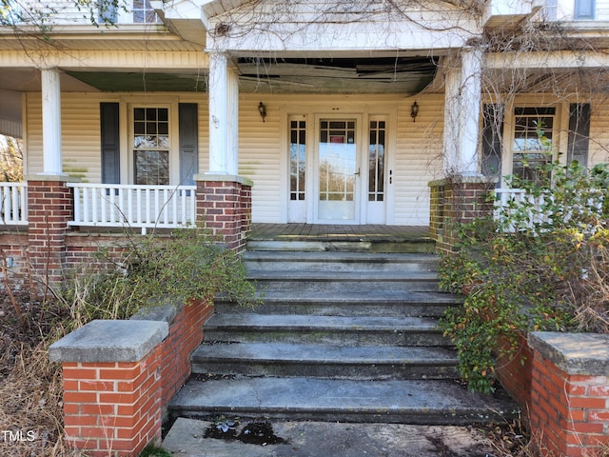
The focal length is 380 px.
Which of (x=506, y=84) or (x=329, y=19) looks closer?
(x=329, y=19)

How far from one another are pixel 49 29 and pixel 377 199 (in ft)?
17.5

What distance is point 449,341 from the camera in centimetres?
327

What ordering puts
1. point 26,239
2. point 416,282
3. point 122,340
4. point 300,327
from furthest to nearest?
point 26,239
point 416,282
point 300,327
point 122,340

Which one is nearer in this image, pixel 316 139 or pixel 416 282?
pixel 416 282

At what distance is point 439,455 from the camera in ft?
7.34

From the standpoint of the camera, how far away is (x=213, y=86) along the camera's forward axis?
13.9ft

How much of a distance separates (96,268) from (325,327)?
2.61 m

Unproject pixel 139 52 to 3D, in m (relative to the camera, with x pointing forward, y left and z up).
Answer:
(4.81, 2.10, 2.23)

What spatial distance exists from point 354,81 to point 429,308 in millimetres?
3801

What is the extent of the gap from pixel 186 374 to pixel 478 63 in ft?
13.8

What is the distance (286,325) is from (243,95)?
4.85 meters

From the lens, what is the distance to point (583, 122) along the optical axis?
6297mm

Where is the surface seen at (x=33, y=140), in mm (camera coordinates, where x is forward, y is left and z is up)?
(6922, 4950, 1610)

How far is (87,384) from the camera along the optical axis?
1.96 meters

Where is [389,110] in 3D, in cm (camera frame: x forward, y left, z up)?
(676, -152, 210)

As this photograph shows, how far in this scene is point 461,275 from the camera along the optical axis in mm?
3418

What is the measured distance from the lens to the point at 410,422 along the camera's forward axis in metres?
2.57

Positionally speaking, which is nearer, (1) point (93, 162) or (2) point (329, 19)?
(2) point (329, 19)

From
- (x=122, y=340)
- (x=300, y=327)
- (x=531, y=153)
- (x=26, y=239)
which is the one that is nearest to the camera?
(x=122, y=340)

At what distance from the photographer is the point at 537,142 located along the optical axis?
258 inches

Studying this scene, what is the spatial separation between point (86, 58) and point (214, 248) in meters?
3.25

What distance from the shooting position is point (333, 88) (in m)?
6.30
